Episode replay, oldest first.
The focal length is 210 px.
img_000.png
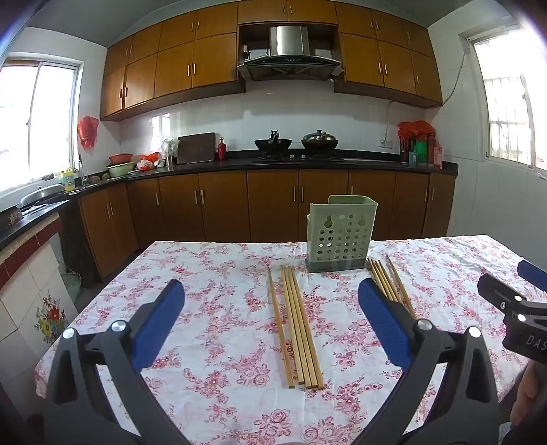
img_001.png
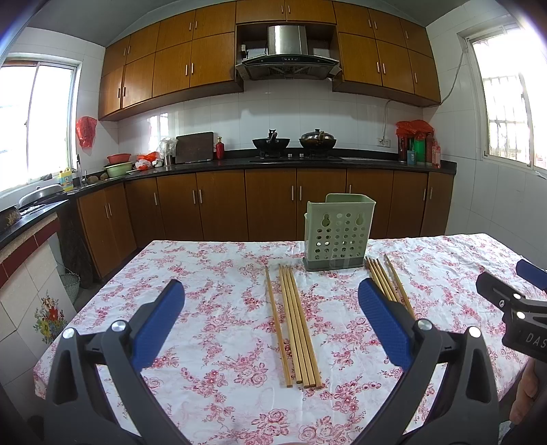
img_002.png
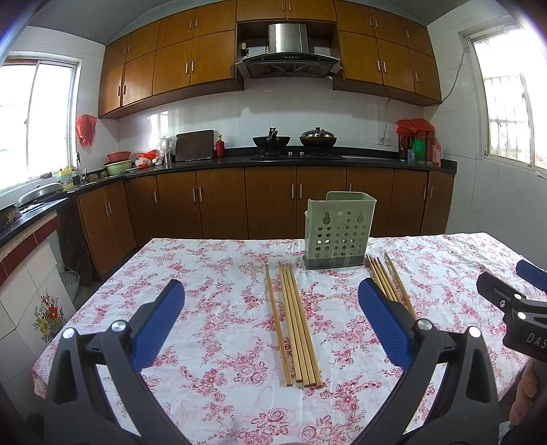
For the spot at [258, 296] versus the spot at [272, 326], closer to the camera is the spot at [272, 326].
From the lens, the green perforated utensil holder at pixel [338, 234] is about 38.1 centimetres away.
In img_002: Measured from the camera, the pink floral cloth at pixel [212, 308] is 30.0 centimetres away.
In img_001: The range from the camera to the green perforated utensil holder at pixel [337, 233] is 37.8 centimetres.
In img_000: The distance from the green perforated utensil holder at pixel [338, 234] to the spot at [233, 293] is 21.9 centimetres.
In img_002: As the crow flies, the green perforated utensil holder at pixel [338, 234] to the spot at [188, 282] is 29.5 centimetres.
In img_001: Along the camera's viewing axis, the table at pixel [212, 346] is 23.5 centimetres out.
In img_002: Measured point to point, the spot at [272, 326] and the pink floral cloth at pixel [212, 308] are 10.0 centimetres apart.
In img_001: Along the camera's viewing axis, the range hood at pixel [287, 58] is 126.1 centimetres out.
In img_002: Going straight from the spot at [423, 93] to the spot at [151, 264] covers 232.9 centimetres.
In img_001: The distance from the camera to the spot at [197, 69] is 135.1 centimetres.
